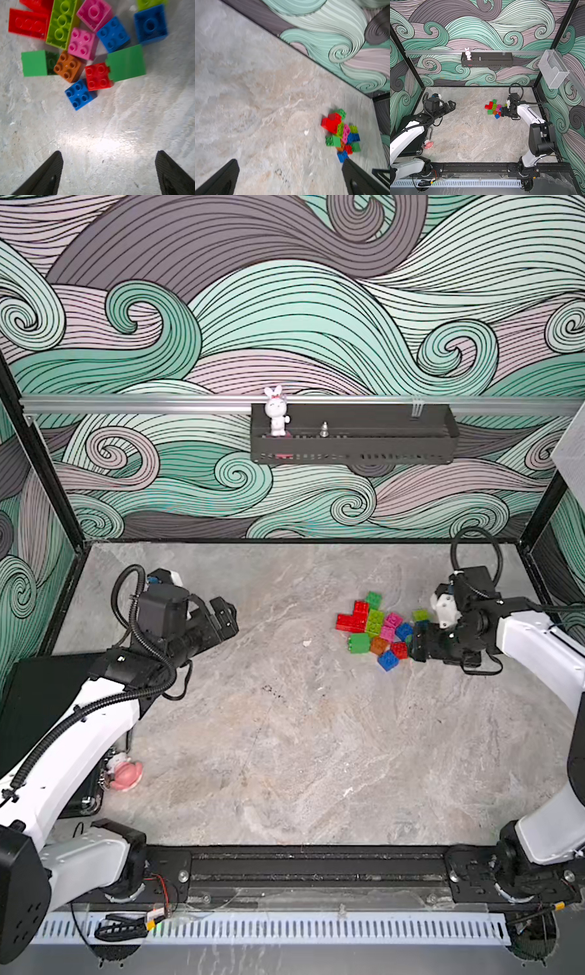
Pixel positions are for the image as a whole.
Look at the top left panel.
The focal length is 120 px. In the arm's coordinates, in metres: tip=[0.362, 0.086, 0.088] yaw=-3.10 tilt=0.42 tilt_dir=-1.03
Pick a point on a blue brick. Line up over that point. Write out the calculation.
Blue brick: at (79, 95)
Going straight down, the gripper lands at: (119, 119)
Error right in the picture ≈ -0.055 m
Error up in the picture ≈ 0.035 m
Picture right, in the arm's axes = (cos(yaw), sin(yaw)) = (cos(-3.10), sin(-3.10)) = (-0.999, -0.042)
Picture up, in the arm's axes = (-sin(yaw), cos(yaw)) = (0.042, -0.999)
Move = error right * picture right + error up * picture up = -0.055 * (-0.999, -0.042) + 0.035 * (0.042, -0.999) = (0.056, -0.033) m
Goal = tip + move = (0.362, 0.086) + (0.056, -0.033) = (0.418, 0.053) m
Distance to move = sqrt(0.056^2 + (-0.033)^2) = 0.065 m
Lined up to begin with (within 0.02 m)? 0.065 >= 0.02, so no
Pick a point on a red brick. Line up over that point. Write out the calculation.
Red brick: at (99, 76)
Going straight down, the gripper lands at: (119, 119)
Error right in the picture ≈ -0.026 m
Error up in the picture ≈ 0.060 m
Picture right, in the arm's axes = (cos(yaw), sin(yaw)) = (cos(-3.10), sin(-3.10)) = (-0.999, -0.042)
Picture up, in the arm's axes = (-sin(yaw), cos(yaw)) = (0.042, -0.999)
Move = error right * picture right + error up * picture up = -0.026 * (-0.999, -0.042) + 0.060 * (0.042, -0.999) = (0.028, -0.059) m
Goal = tip + move = (0.362, 0.086) + (0.028, -0.059) = (0.390, 0.027) m
Distance to move = sqrt(0.028^2 + (-0.059)^2) = 0.065 m
Lined up to begin with (within 0.02 m)? 0.065 >= 0.02, so no
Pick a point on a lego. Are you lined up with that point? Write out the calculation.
Lego: at (82, 43)
Going straight down, the gripper lands at: (119, 119)
Error right in the picture ≈ -0.049 m
Error up in the picture ≈ 0.100 m
Picture right, in the arm's axes = (cos(yaw), sin(yaw)) = (cos(-3.10), sin(-3.10)) = (-0.999, -0.042)
Picture up, in the arm's axes = (-sin(yaw), cos(yaw)) = (0.042, -0.999)
Move = error right * picture right + error up * picture up = -0.049 * (-0.999, -0.042) + 0.100 * (0.042, -0.999) = (0.053, -0.098) m
Goal = tip + move = (0.362, 0.086) + (0.053, -0.098) = (0.415, -0.012) m
Distance to move = sqrt(0.053^2 + (-0.098)^2) = 0.111 m
Lined up (within 0.02 m)? 0.111 >= 0.02, so no
